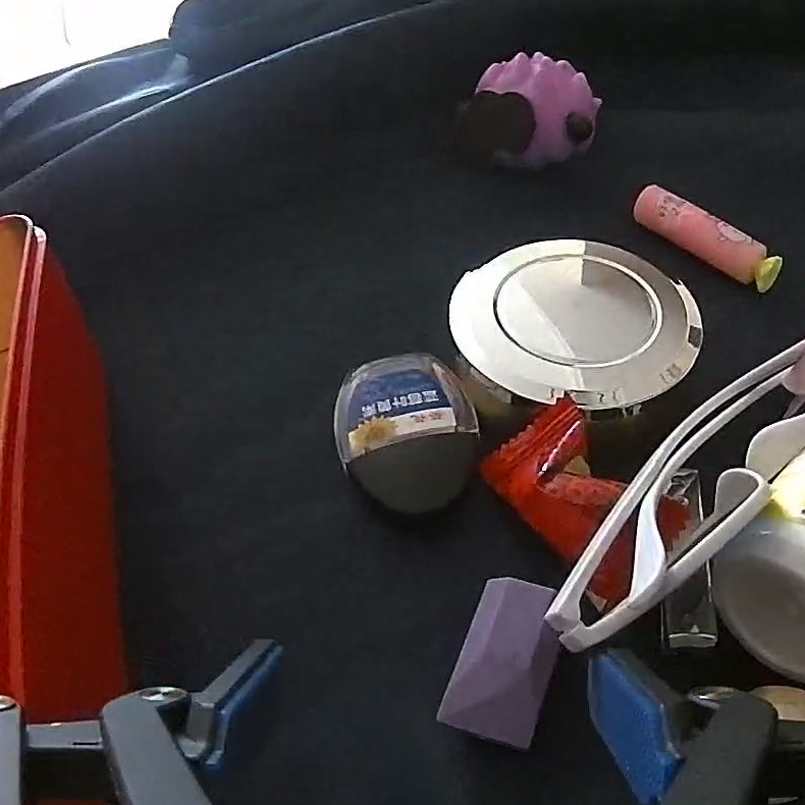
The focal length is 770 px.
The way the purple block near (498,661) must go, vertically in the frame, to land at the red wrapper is up.
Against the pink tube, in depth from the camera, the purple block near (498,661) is closer.
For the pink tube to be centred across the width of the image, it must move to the left.
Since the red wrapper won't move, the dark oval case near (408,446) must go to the right in the image to meet it.
